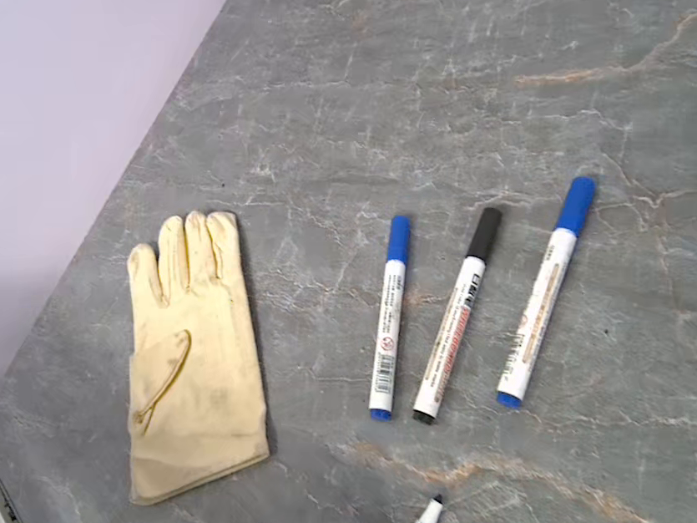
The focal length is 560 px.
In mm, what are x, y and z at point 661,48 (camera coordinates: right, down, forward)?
(192, -122, 382)

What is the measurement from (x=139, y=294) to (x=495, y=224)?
332 millimetres

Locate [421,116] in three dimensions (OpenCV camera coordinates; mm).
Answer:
(54, -103, 454)

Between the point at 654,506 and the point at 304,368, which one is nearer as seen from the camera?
the point at 654,506

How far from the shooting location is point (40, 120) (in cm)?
59.3

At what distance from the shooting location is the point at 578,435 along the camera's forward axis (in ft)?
1.009

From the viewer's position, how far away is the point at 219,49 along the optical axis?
0.644 meters

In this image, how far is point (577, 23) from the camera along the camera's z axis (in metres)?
0.421

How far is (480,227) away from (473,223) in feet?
0.054

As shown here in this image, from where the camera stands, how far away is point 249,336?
0.435 m

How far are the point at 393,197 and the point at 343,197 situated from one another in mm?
46

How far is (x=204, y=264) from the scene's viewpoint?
0.488m

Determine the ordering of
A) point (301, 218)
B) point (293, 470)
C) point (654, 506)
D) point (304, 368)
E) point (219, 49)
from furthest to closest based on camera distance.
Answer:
point (219, 49) > point (301, 218) > point (304, 368) > point (293, 470) > point (654, 506)

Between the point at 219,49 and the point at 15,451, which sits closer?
the point at 15,451

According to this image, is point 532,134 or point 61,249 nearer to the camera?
point 532,134

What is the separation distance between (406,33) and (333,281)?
0.708 ft

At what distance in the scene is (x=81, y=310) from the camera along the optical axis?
575 millimetres

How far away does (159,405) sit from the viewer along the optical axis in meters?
0.455

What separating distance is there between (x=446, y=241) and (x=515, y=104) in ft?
0.343

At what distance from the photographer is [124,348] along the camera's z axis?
0.515m

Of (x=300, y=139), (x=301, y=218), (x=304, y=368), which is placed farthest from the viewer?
(x=300, y=139)

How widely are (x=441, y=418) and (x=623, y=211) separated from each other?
0.155m

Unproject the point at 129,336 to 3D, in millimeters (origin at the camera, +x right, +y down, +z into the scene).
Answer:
(-212, 68, 519)
